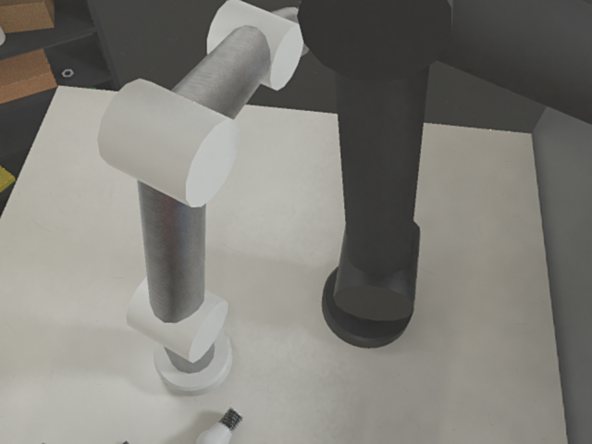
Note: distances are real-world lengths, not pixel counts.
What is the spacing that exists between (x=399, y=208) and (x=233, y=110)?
200 mm

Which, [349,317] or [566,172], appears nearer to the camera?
[349,317]

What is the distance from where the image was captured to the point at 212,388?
33.39 inches

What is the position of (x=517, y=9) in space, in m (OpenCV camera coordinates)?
(0.157, -0.150, 0.424)

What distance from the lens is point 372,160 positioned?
0.563m

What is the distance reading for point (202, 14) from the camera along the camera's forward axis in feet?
7.139

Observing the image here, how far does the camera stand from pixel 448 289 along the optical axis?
952 millimetres

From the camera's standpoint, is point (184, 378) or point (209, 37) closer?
point (209, 37)

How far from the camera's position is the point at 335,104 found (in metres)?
1.964

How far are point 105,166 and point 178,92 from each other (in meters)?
0.566

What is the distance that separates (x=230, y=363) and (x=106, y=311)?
214 millimetres

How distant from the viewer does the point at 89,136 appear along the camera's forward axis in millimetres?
1097

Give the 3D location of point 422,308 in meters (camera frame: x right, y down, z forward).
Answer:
(0.197, 0.135, 0.934)

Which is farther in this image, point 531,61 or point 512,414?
point 512,414

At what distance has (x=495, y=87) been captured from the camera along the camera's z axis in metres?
2.019

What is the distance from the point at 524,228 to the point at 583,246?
15.4 cm

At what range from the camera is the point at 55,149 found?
108.0 centimetres
